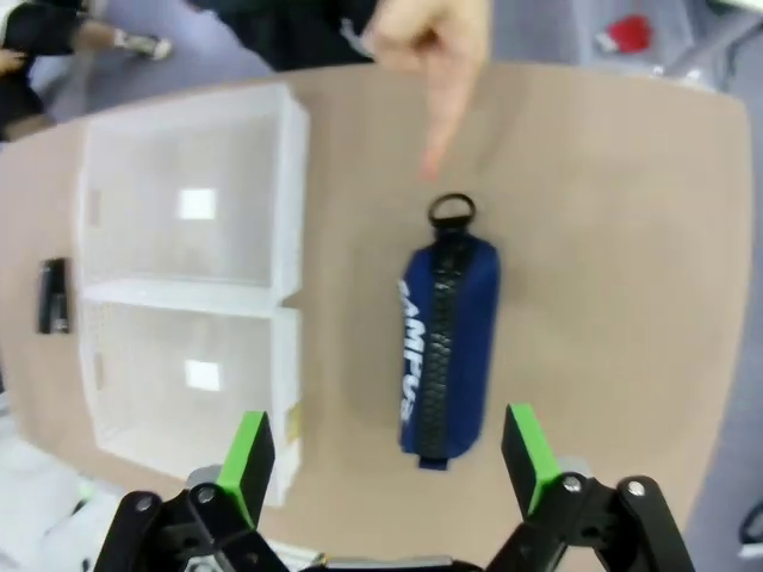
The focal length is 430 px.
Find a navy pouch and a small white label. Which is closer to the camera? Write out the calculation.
Navy pouch: at (451, 283), depth ≈ 32.9 cm
Small white label: at (203, 374), depth ≈ 49.6 cm
Comparison: 32.9 < 49.6
Closer: navy pouch
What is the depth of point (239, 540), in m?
0.079
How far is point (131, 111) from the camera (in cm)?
39.9
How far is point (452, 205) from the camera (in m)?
0.411
